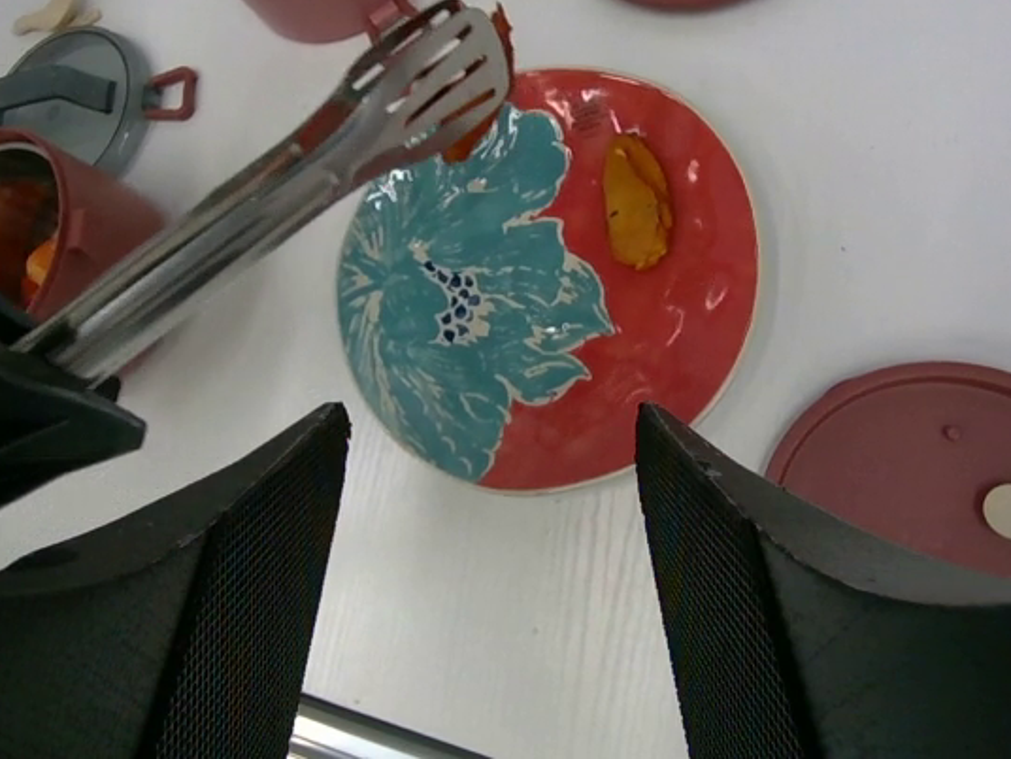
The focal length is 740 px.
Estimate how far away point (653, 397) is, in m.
0.332
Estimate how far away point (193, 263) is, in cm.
23.2
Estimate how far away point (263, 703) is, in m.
0.096
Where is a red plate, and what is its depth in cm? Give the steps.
Position in the image: (681, 314)
Edges: (610, 475), (643, 84)
Size in the image = sqrt((643 - 610)^2 + (475 - 84)^2) = 392 px
Actual size: about 18.8 cm
Distance from the camera = focal length * actual size / size in the image = 740 * 18.8 / 392 = 35.5 cm
